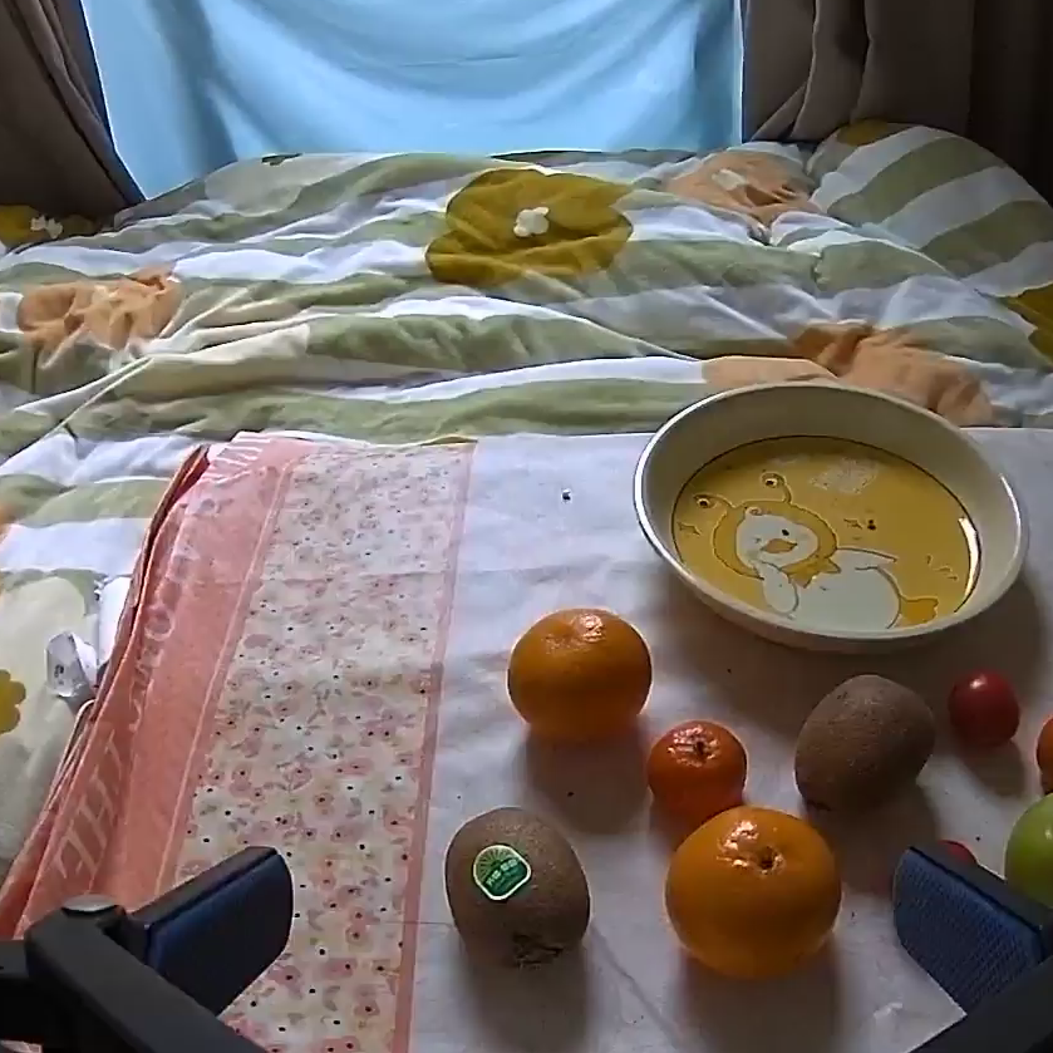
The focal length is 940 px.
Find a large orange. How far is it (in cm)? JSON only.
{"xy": [756, 889], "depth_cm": 30.0}
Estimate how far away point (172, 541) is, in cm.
49.4
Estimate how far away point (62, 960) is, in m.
0.080
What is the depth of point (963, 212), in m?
1.085
